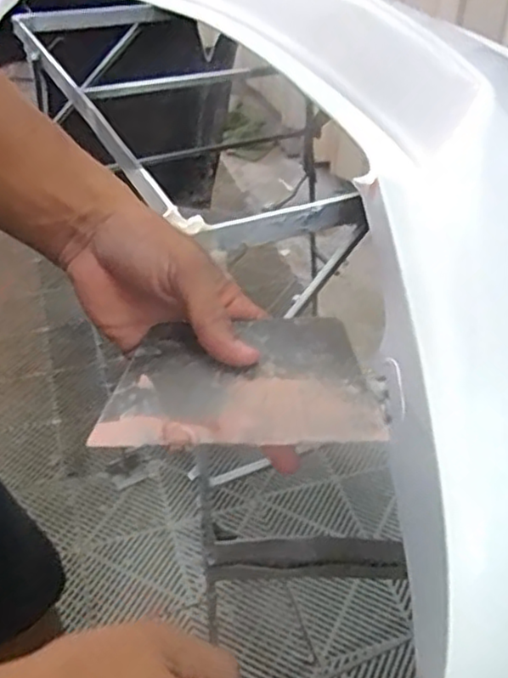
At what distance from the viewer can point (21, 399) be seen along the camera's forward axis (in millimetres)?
1726

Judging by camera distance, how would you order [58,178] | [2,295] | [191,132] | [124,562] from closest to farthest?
1. [58,178]
2. [124,562]
3. [191,132]
4. [2,295]

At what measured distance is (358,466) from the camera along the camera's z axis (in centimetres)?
148.6

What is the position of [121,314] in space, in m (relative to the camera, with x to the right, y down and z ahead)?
(-0.080, -0.014, 0.398)

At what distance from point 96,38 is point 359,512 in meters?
1.063

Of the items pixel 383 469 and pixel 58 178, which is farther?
pixel 383 469

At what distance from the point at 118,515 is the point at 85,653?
3.925 feet

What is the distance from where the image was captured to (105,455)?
1.543 m

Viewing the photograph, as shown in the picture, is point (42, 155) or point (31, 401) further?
point (31, 401)

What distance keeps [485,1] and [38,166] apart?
5.624ft

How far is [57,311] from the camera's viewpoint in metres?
2.003

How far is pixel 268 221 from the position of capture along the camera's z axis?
522 mm

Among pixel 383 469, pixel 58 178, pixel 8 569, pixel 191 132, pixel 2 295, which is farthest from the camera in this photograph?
pixel 2 295

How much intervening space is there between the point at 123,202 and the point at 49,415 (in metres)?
1.404

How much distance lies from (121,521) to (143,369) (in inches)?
44.71

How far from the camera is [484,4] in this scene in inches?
68.39

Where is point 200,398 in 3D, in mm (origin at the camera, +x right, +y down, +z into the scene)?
(-28, 31, 348)

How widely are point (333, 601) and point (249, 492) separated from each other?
1.138 feet

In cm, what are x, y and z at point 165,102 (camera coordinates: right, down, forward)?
(-22.0, -58.6, 164.8)

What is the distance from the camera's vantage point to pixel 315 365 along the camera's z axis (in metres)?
0.359

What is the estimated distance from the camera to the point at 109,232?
0.379m

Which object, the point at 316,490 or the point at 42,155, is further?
the point at 316,490

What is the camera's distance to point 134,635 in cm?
29.5
